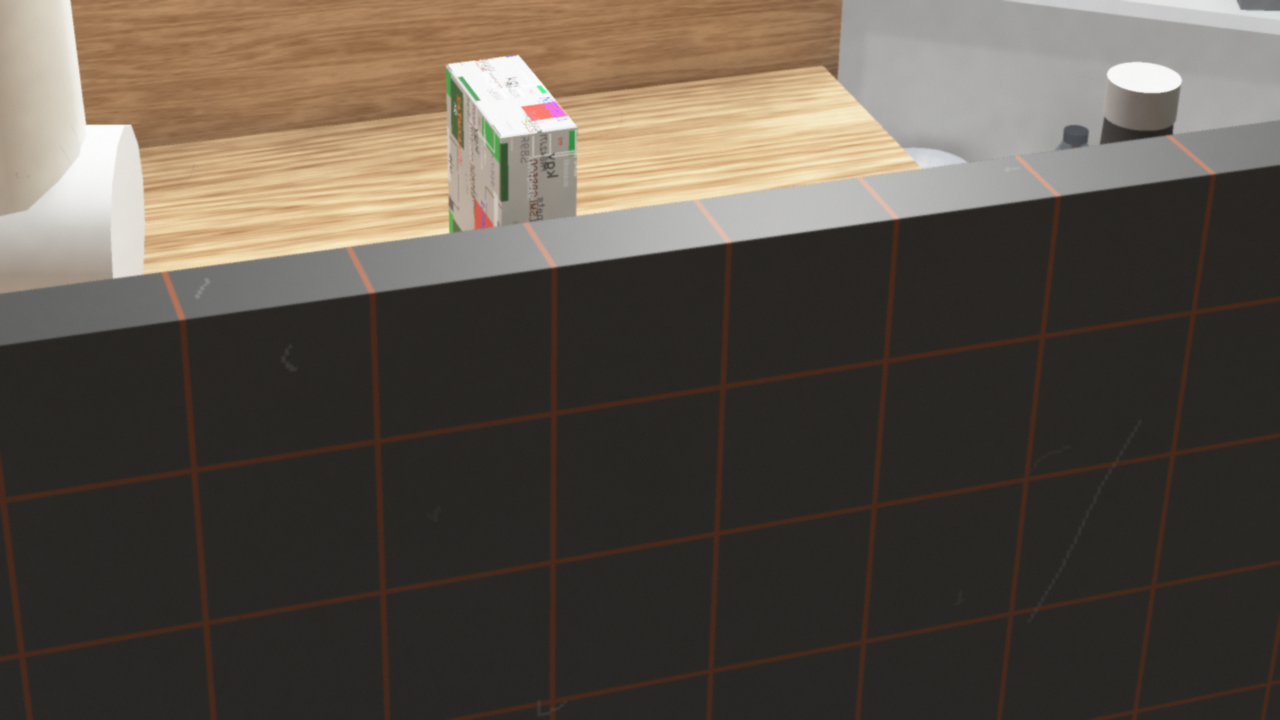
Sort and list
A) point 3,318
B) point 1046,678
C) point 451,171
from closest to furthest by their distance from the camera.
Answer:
point 3,318, point 1046,678, point 451,171

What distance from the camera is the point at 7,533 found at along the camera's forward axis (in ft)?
1.66

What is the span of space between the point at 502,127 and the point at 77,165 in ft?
0.75

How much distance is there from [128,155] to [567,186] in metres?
0.23

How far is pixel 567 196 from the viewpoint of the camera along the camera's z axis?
133.6 cm

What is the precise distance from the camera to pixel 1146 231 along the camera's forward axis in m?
0.56

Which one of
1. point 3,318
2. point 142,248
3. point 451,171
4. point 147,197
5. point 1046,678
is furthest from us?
point 147,197

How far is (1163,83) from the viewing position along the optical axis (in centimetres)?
106.7

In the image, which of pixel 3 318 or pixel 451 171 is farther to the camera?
pixel 451 171

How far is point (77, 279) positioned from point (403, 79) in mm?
565

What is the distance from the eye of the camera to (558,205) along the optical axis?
4.386 ft

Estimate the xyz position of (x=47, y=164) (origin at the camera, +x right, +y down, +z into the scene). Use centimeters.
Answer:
(-26.5, -8.7, 116.7)

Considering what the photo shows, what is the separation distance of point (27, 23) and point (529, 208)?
0.30m

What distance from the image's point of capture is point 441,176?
1.66m

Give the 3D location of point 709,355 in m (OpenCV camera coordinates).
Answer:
(0.014, -0.001, 0.538)

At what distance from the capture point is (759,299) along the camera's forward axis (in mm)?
535

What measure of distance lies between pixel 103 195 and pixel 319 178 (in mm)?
477

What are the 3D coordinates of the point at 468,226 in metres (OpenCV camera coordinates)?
(-0.091, -0.071, 1.391)

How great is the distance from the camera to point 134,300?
0.50 meters

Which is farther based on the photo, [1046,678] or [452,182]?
[452,182]

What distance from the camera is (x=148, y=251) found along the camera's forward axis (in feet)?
5.12

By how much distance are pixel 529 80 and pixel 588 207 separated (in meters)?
0.26
